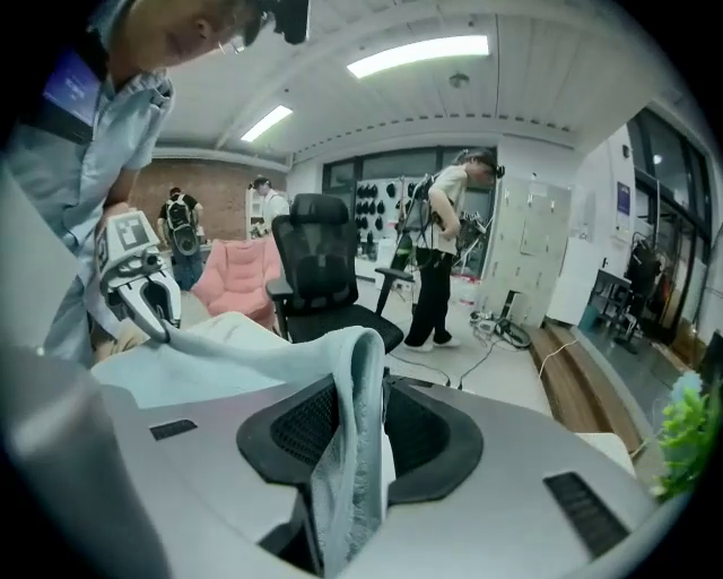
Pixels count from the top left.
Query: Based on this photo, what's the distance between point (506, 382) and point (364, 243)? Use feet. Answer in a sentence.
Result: Between point (506, 382) and point (364, 243), the distance is 10.7 ft.
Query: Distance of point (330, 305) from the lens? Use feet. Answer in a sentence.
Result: By my estimate, point (330, 305) is 3.4 ft from the camera.
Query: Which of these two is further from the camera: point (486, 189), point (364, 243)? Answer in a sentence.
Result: Depth comparison of point (486, 189) and point (364, 243): the farther is point (364, 243).
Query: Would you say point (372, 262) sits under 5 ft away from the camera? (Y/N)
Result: N
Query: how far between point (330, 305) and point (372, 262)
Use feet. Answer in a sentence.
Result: The vector from point (330, 305) to point (372, 262) has a length of 7.3 ft.
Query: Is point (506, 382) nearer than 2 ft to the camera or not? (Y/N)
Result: N
